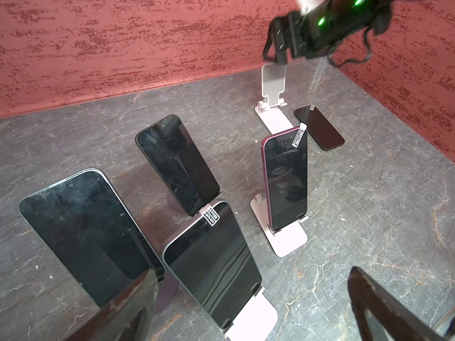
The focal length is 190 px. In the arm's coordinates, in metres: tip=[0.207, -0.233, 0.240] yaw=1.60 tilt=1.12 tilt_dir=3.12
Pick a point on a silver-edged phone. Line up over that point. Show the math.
Silver-edged phone: pixel (215, 266)
Spot straight below the gripper: (237, 308)
Offset right in the picture ≈ -0.026 m
Offset up in the picture ≈ 0.029 m
Picture right, in the arm's axes = (cos(yaw), sin(yaw)) = (cos(1.60), sin(1.60)) = (-0.029, 1.000)
Picture up, in the arm's axes = (-sin(yaw), cos(yaw)) = (-1.000, -0.029)
Move = offset right · picture right + offset up · picture up = -0.026 · (-0.029, 1.000) + 0.029 · (-1.000, -0.029) = (-0.028, -0.027) m
Goal = tip + move = (0.207, -0.233) + (-0.028, -0.027) = (0.179, -0.260) m
Distance to move = √((-0.028)² + (-0.027)²) = 0.039 m
Lined up to begin with (within 0.02 m)? 0.039 ≥ 0.02, so no
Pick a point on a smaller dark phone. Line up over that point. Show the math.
Smaller dark phone: pixel (176, 165)
Spot straight below the gripper: (237, 308)
Offset right in the picture ≈ -0.100 m
Offset up in the picture ≈ 0.168 m
Picture right, in the arm's axes = (cos(yaw), sin(yaw)) = (cos(1.60), sin(1.60)) = (-0.029, 1.000)
Picture up, in the arm's axes = (-sin(yaw), cos(yaw)) = (-1.000, -0.029)
Move = offset right · picture right + offset up · picture up = -0.100 · (-0.029, 1.000) + 0.168 · (-1.000, -0.029) = (-0.165, -0.105) m
Goal = tip + move = (0.207, -0.233) + (-0.165, -0.105) = (0.042, -0.338) m
Distance to move = √((-0.165)² + (-0.105)²) = 0.196 m
Lined up to begin with (within 0.02 m)? 0.196 ≥ 0.02, so no
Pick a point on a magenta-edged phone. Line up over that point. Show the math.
Magenta-edged phone: pixel (286, 180)
Spot straight below the gripper: (237, 308)
Offset right in the picture ≈ 0.062 m
Offset up in the picture ≈ 0.137 m
Picture right, in the arm's axes = (cos(yaw), sin(yaw)) = (cos(1.60), sin(1.60)) = (-0.029, 1.000)
Picture up, in the arm's axes = (-sin(yaw), cos(yaw)) = (-1.000, -0.029)
Move = offset right · picture right + offset up · picture up = 0.062 · (-0.029, 1.000) + 0.137 · (-1.000, -0.029) = (-0.139, 0.058) m
Goal = tip + move = (0.207, -0.233) + (-0.139, 0.058) = (0.068, -0.175) m
Distance to move = √((-0.139)² + 0.058²) = 0.151 m
Lined up to begin with (within 0.02 m)? 0.151 ≥ 0.02, so no
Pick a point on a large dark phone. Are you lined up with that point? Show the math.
Large dark phone: pixel (87, 236)
Spot straight below the gripper: (237, 308)
Offset right in the picture ≈ -0.159 m
Offset up in the picture ≈ 0.055 m
Picture right, in the arm's axes = (cos(yaw), sin(yaw)) = (cos(1.60), sin(1.60)) = (-0.029, 1.000)
Picture up, in the arm's axes = (-sin(yaw), cos(yaw)) = (-1.000, -0.029)
Move = offset right · picture right + offset up · picture up = -0.159 · (-0.029, 1.000) + 0.055 · (-1.000, -0.029) = (-0.050, -0.161) m
Goal = tip + move = (0.207, -0.233) + (-0.050, -0.161) = (0.157, -0.394) m
Distance to move = √((-0.050)² + (-0.161)²) = 0.169 m
Lined up (within 0.02 m)? 0.169 ≥ 0.02, so no
